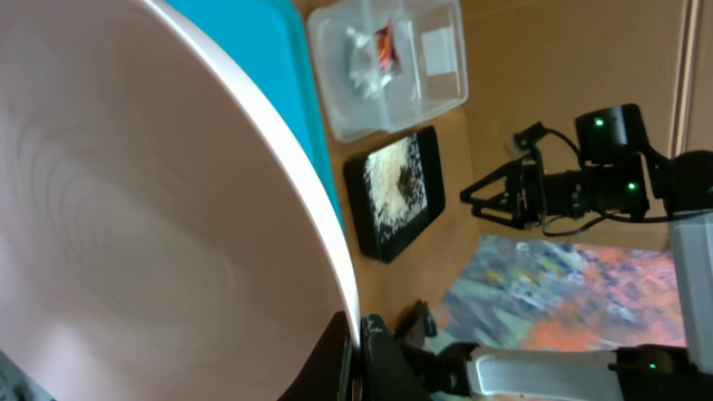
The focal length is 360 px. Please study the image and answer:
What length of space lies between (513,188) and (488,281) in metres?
0.796

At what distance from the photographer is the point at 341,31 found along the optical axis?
21.36 inches

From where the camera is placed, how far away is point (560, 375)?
0.472 metres

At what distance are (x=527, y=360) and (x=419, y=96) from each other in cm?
50.8

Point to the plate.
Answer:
[168,224]

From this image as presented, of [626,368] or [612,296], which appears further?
[612,296]

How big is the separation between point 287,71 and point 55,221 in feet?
1.270

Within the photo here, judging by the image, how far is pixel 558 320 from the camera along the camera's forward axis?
1070mm

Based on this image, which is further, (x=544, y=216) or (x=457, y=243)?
(x=457, y=243)

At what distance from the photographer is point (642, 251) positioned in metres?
0.892

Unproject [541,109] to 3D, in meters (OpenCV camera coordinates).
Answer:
(0.457, -0.228, 0.893)

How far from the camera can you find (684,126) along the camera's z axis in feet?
2.476

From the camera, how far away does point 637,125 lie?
424mm

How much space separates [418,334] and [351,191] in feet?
1.183

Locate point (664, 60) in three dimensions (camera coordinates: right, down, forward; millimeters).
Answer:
(632, -290, 737)

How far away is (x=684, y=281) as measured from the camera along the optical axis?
0.402 metres

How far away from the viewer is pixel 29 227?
0.406ft

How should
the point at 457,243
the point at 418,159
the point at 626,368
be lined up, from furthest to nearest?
1. the point at 457,243
2. the point at 418,159
3. the point at 626,368
